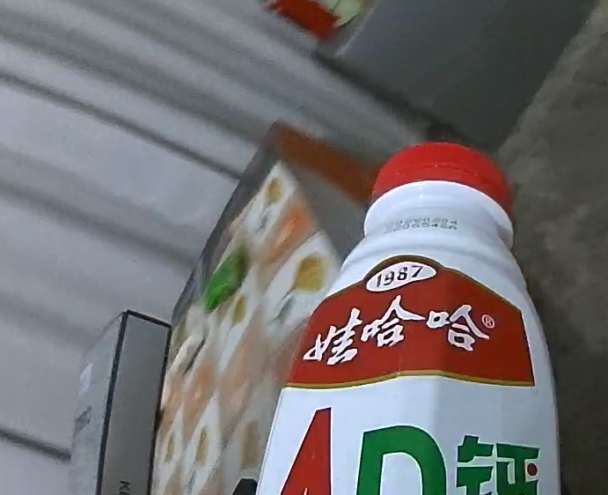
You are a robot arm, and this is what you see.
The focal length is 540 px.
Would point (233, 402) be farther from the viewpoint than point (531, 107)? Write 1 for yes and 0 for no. 0
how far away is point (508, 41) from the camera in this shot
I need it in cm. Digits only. 107.9
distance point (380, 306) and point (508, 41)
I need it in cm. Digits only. 116.4
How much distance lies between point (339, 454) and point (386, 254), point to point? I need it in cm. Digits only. 4.4
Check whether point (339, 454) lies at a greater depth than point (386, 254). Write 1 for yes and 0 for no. 0
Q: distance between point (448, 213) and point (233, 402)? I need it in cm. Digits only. 38.3
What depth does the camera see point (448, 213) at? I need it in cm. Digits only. 11.9
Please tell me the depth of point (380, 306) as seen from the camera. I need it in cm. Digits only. 10.0
